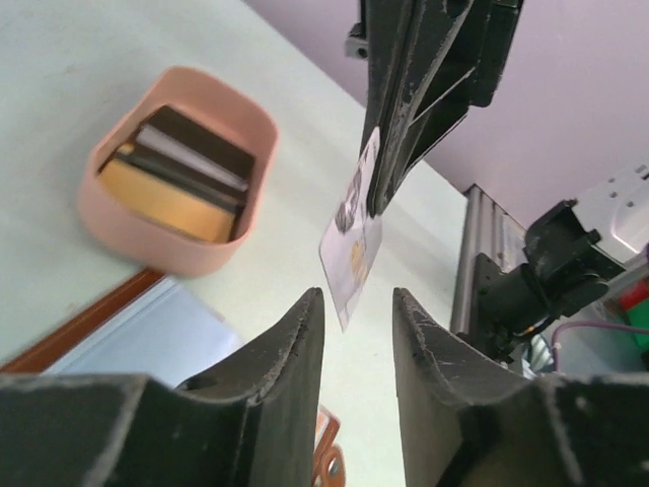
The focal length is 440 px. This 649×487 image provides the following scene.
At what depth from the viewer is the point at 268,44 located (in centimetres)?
60.3

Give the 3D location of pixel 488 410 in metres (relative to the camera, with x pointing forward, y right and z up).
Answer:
(0.042, 0.016, -0.017)

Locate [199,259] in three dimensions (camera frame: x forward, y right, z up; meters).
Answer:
(0.274, -0.076, -0.010)

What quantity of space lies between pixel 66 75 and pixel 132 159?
0.355ft

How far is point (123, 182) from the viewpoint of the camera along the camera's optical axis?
289 mm

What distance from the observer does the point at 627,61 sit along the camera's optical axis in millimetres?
572

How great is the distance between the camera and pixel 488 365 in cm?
8.0

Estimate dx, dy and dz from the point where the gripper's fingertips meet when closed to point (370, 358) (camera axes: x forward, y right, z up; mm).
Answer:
(193, 25, -73)

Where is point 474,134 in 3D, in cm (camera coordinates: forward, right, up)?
(69.6, 24.6, 17.9)

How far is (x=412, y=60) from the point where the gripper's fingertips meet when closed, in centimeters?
8.9

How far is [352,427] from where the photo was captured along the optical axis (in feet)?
0.961

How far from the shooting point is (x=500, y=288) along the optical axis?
1.508ft

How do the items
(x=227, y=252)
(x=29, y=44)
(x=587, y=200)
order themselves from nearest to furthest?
(x=227, y=252), (x=29, y=44), (x=587, y=200)

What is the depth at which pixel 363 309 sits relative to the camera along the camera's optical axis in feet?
1.226

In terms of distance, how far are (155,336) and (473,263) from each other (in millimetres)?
408

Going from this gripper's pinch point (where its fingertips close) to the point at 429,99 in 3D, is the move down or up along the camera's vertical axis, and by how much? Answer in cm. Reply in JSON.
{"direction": "up", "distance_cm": 7.8}

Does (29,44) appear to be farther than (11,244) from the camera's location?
Yes

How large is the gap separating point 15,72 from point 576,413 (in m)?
0.397

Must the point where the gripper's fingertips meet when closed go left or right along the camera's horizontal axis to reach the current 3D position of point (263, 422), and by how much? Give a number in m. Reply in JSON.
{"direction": "left", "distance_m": 0.020}

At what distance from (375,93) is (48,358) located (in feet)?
0.640

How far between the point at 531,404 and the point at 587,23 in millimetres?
711

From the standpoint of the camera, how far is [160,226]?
0.255 meters

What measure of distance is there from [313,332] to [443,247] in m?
0.449

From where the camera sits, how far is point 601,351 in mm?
611

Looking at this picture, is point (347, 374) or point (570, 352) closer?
point (347, 374)

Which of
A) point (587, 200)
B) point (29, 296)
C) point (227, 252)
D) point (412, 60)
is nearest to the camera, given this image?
point (412, 60)

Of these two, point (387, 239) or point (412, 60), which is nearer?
point (412, 60)
